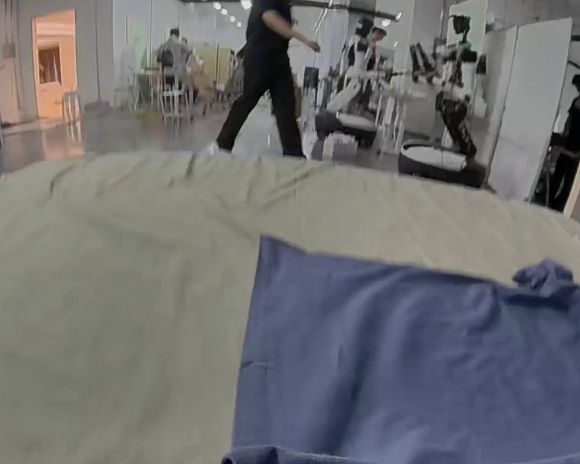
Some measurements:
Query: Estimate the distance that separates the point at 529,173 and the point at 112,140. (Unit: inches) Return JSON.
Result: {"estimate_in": 172.2}
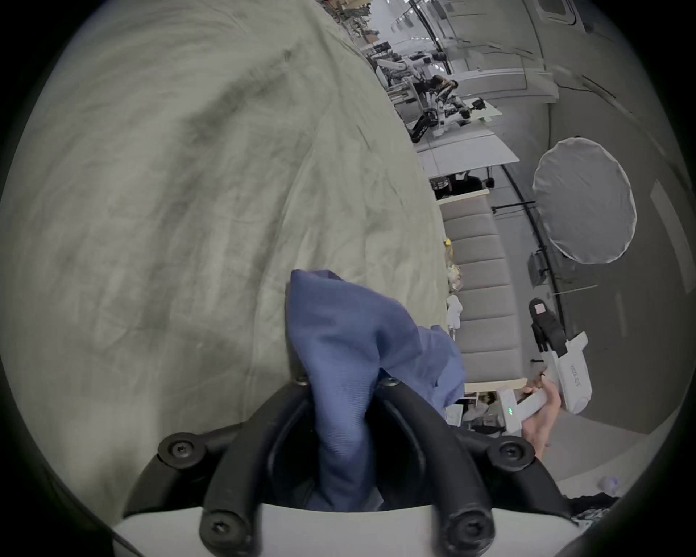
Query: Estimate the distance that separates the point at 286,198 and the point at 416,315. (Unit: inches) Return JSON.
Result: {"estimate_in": 10.2}
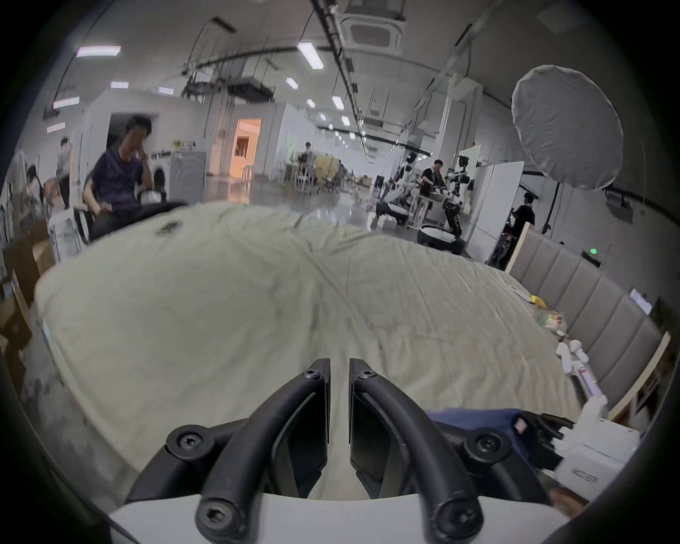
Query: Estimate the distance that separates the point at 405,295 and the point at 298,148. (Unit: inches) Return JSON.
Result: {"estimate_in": 302.7}
